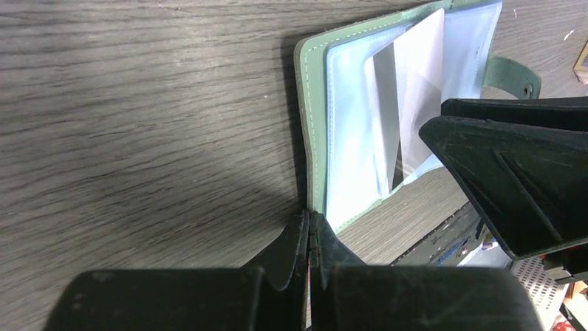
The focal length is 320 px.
tool tip to the sage-green folding card holder near (507, 75) along axis	10.4 cm
lateral correction for the sage-green folding card holder near (507, 75)	13.2 cm right
